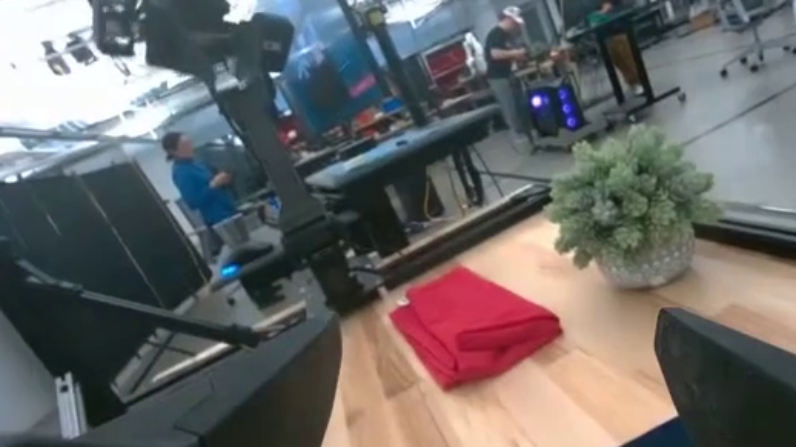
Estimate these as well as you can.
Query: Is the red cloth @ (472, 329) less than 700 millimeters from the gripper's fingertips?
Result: yep
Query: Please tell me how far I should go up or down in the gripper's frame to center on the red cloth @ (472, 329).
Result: down by 187 millimeters
